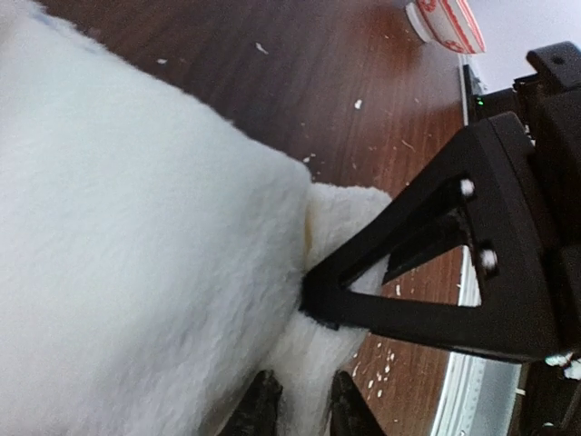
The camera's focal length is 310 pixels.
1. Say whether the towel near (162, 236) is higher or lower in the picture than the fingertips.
higher
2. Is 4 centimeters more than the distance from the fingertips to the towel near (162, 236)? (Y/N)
N
